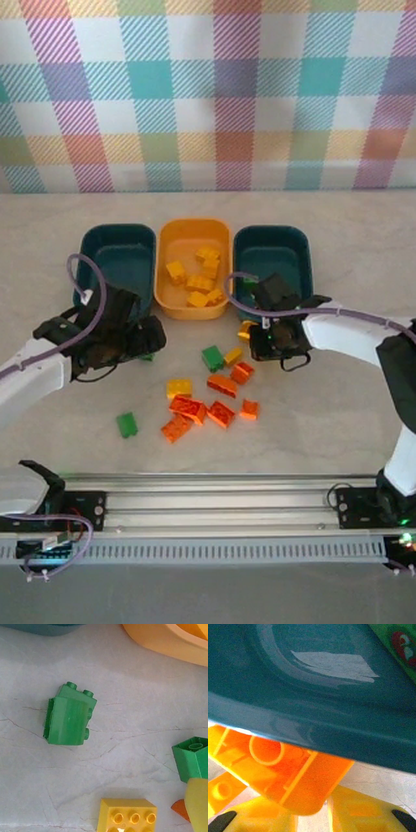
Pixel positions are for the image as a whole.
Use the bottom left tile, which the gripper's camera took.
The lateral shift required before the jaws line up with the yellow brick at column 126, row 819 is 3.4 cm to the right.
Ignoring sideways offset, the yellow-orange tub at column 174, row 633 is ahead of the fingertips along the approach axis by 8.7 cm.
The distance separating the green brick at column 200, row 759 from the fingertips is 14.5 cm.
The side-to-side move that centers the gripper on the yellow-orange tub at column 174, row 633 is 5.9 cm to the right.
The camera's distance to the green lego at column 70, row 720 comes out to 15.1 cm.
Horizontally, the green lego at column 70, row 720 is offset from the gripper to the left.
According to the wrist camera, the yellow brick at column 126, row 819 sits relative to the claw's center line at 9.6 cm down.
